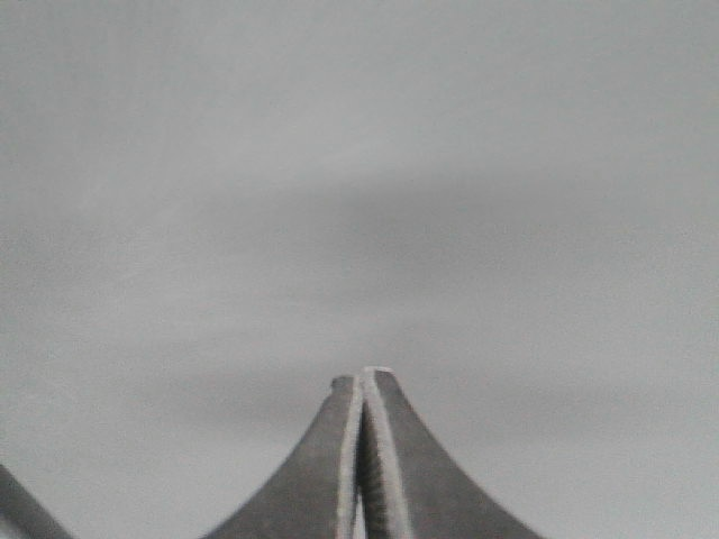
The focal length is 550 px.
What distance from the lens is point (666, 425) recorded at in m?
0.204

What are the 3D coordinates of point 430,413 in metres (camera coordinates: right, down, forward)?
(0.024, 0.057, 0.201)

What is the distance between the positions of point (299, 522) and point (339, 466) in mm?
14

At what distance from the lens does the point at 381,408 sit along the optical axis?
0.095 metres

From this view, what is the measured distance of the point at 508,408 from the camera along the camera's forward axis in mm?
200

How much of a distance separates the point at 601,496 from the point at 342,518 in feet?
0.635

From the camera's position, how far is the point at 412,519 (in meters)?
0.064

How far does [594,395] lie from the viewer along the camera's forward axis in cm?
19.8

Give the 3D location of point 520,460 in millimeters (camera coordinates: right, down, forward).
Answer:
(59, 77, 210)

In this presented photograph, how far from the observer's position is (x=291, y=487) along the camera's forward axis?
0.237 feet

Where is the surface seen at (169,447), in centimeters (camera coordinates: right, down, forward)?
(-7.4, 7.2, 20.9)

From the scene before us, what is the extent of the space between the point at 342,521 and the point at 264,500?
0.43 inches

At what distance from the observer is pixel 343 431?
87 mm

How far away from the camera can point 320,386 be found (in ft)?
0.643

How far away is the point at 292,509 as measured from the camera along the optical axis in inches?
2.63

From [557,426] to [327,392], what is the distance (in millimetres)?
86
